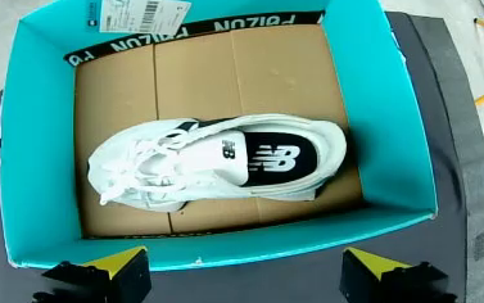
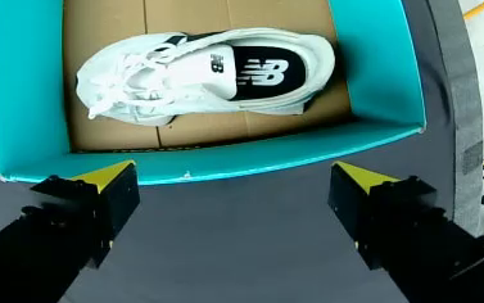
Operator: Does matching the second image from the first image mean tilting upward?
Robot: No
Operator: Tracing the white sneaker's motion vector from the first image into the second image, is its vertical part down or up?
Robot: Up
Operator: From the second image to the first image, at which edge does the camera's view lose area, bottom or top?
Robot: Bottom
